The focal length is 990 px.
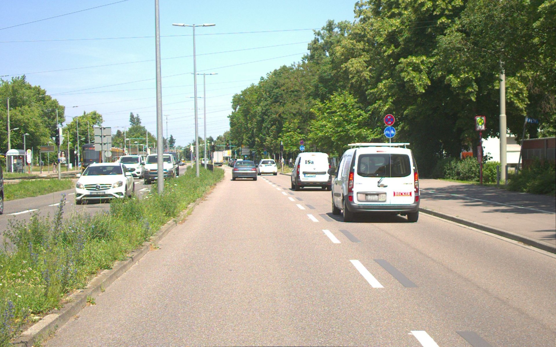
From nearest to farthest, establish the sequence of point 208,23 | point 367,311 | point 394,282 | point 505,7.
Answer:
point 367,311 < point 394,282 < point 505,7 < point 208,23

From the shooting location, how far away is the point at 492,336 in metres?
8.52

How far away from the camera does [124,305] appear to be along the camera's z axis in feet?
33.3

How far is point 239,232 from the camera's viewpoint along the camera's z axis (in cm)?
1976

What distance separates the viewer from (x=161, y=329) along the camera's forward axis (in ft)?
29.0

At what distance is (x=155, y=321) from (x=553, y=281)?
5.41m

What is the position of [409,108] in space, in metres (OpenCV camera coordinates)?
(7.69, -3.52, 57.23)

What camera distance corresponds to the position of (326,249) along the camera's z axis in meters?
16.3

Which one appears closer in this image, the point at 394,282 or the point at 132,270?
the point at 394,282

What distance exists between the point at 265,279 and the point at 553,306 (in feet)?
12.1

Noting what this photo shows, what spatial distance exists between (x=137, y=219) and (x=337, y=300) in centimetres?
868

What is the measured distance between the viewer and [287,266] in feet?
45.3

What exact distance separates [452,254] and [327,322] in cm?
662

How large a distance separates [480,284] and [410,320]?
287 cm

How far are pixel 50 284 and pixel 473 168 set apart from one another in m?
47.0

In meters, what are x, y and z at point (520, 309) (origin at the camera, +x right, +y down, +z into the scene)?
(2.45, 1.40, 9.96)

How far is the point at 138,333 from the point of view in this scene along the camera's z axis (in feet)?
28.2

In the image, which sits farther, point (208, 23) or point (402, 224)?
point (208, 23)

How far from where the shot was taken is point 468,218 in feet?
74.9

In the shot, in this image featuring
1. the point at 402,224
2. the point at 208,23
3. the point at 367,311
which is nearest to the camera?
the point at 367,311

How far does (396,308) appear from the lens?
10075 millimetres

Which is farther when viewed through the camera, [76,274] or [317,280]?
[317,280]

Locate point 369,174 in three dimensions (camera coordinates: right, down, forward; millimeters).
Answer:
(2086, 109, 22140)
